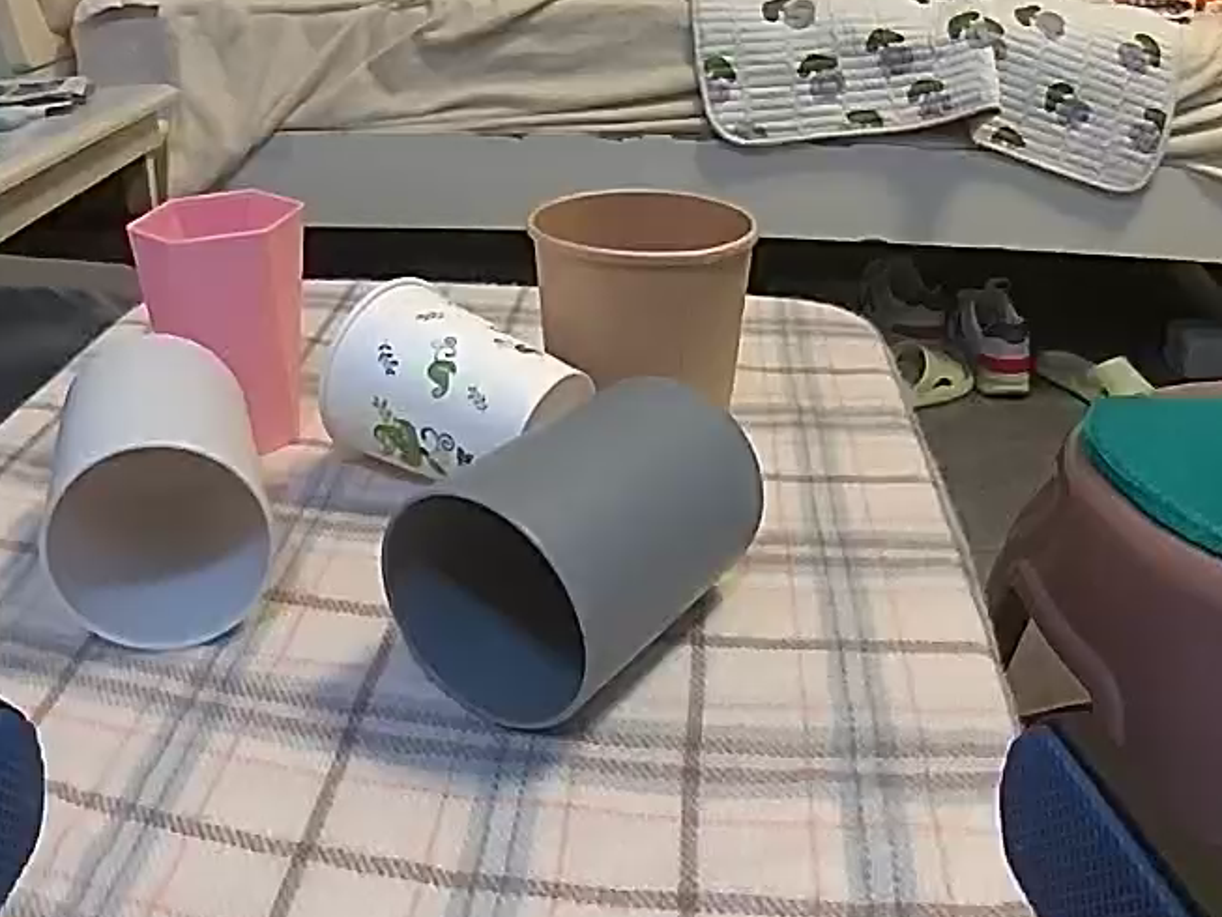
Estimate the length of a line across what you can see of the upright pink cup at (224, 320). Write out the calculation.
Real span ≈ 6.0 cm
Opposite edges: (148, 320), (302, 320)
Apparent span = 302 - 148 = 154 px
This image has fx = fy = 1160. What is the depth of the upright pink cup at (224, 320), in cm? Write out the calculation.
Distance = focal length · real span / apparent span = 1160 · 6.0 / 154 = 45.2 cm
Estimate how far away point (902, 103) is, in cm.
141.6
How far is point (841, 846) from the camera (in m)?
0.260
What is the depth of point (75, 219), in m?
1.338
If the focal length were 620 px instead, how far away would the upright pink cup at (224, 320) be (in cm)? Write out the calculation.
Distance = focal length · real span / apparent span = 620 · 6.0 / 154 = 24.2 cm
